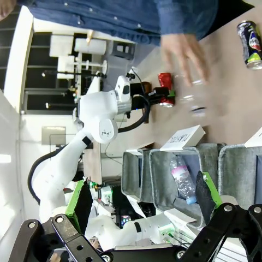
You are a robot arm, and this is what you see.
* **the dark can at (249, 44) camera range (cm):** 35.9
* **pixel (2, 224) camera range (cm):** 287.6
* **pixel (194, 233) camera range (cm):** 51.4
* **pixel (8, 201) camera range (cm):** 353.3
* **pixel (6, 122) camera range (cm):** 403.0
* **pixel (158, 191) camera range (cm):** 70.7
